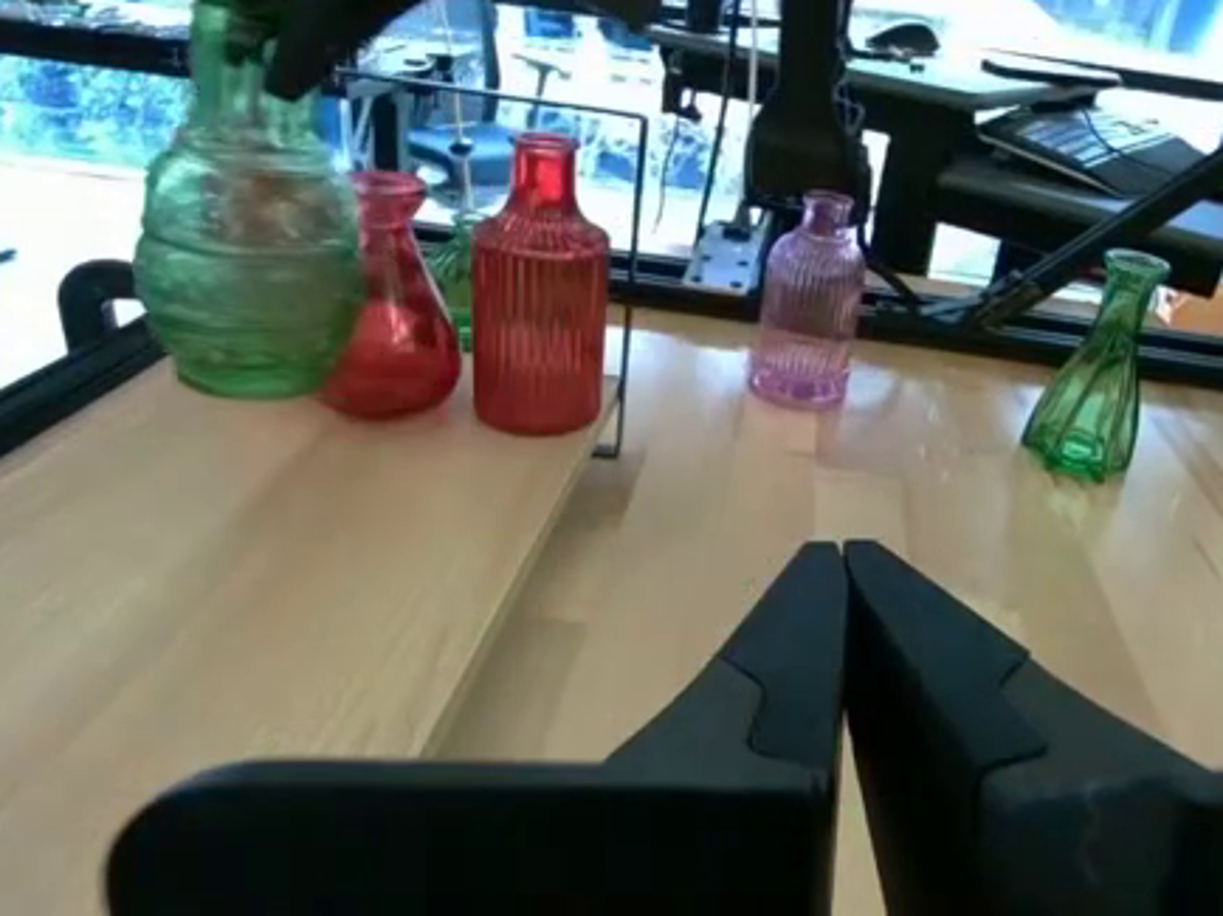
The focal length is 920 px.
Operator: If the red vase at (536, 240) were pushed toward the right edge of the photo, would it get horizontally farther from the pink vase at (801, 350)?
Robot: No
Operator: The arm nudges the red vase at (536, 240) directly toward the pink vase at (801, 350). In which image direction does the red vase at (536, 240) move, left or right?
Robot: Right
Operator: Lowering the maximum range of a depth filter until one of the red vase at (536, 240) or the pink vase at (801, 350) is dropped, which goes first?
Robot: The pink vase
Operator: If someone denied that the red vase at (536, 240) is nearer the camera than the pink vase at (801, 350), would they be right or wrong?
Robot: Wrong
